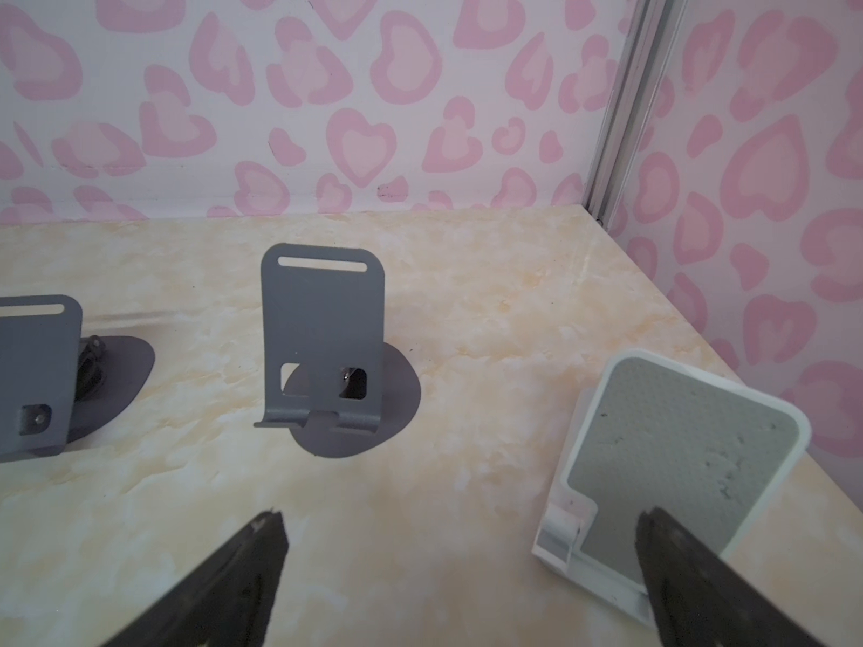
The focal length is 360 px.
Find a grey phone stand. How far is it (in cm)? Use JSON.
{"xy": [341, 362], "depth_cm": 17.5}
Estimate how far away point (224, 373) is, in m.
0.24
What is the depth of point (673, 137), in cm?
37.5
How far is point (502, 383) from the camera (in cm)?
24.7
